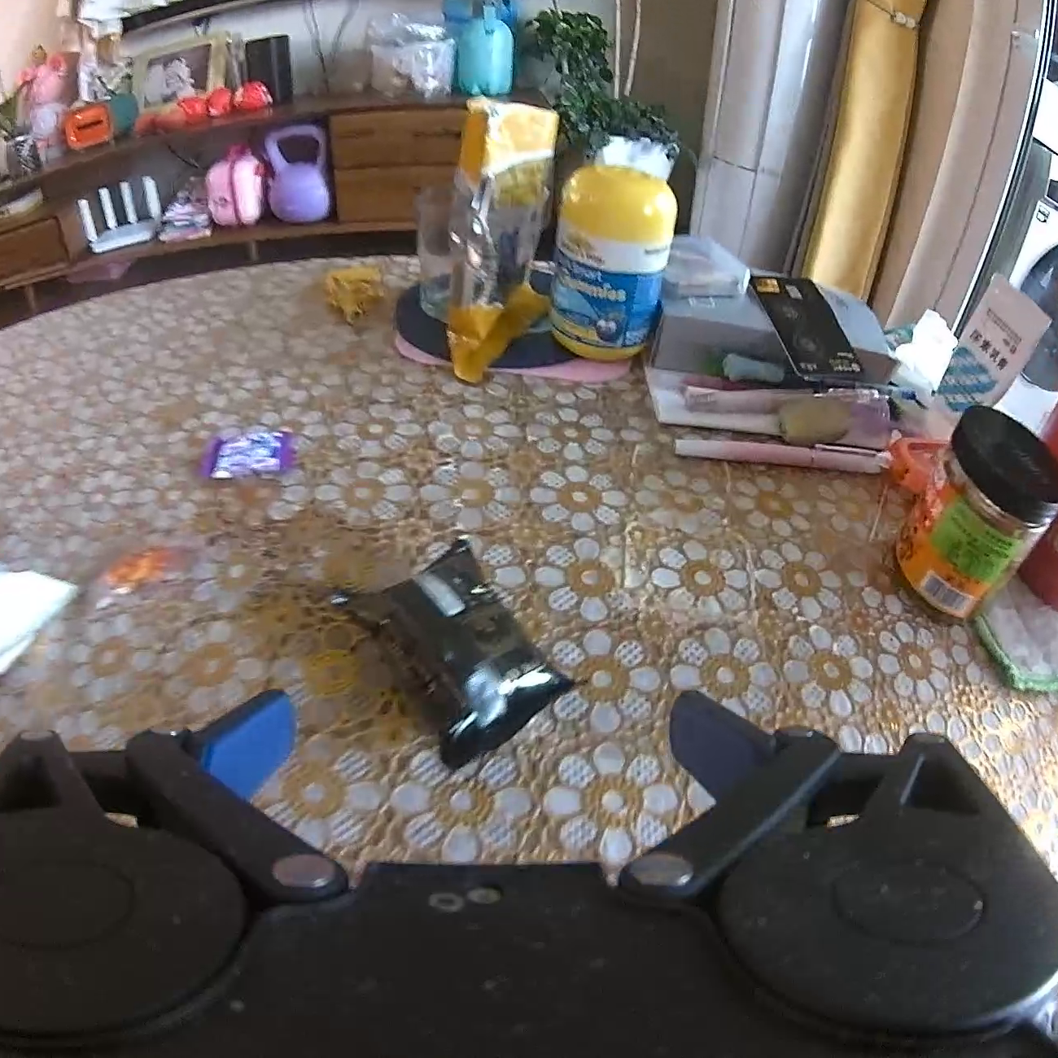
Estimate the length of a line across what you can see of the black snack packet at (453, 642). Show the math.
Real span ≈ 6.3 cm
Opposite edges: (410, 578), (515, 733)
Span in pixels = √((515 - 410)² + (733 - 578)²) = 187 px
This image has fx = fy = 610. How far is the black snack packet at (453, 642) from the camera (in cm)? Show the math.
Depth = focal length × real span / span in pixels = 610 × 6.3 / 187 = 20.6 cm
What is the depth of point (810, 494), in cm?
27.9
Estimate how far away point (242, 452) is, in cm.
27.2
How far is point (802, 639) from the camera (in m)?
0.223
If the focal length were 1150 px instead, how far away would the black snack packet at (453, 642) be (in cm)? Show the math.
Depth = focal length × real span / span in pixels = 1150 × 6.3 / 187 = 38.7 cm
